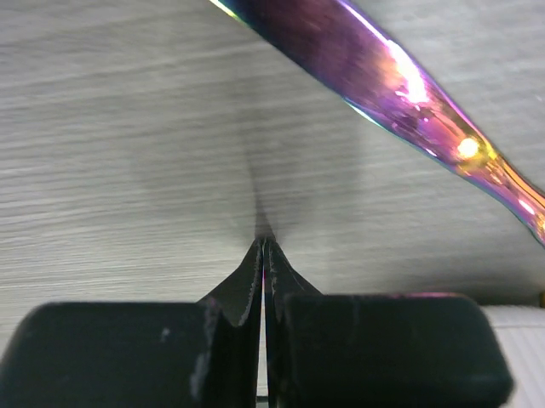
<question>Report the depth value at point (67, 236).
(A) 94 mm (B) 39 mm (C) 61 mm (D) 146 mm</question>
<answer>(D) 146 mm</answer>
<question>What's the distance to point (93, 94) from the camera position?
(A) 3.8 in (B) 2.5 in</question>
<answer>(A) 3.8 in</answer>
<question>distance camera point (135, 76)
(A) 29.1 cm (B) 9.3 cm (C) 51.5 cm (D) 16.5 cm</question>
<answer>(B) 9.3 cm</answer>
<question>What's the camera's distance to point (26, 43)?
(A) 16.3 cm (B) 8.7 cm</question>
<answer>(B) 8.7 cm</answer>
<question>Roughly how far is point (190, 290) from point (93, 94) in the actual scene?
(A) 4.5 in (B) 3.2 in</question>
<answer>(A) 4.5 in</answer>
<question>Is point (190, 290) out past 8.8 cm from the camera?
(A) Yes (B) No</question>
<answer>(A) Yes</answer>
